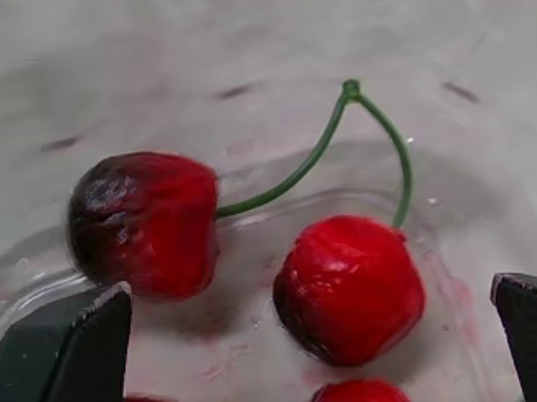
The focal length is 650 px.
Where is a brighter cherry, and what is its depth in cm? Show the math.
Location: (347, 288)
Opposite edges: (315, 223), (379, 352)
Span in the image = sqrt((379 - 315)**2 + (352 - 223)**2) = 144 px
Actual span ~ 3.0 cm
Depth = focal length * actual span / span in the image = 650 * 3.0 / 144 = 13.5 cm
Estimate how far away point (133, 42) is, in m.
0.159
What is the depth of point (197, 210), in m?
0.133
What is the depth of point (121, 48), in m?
0.159
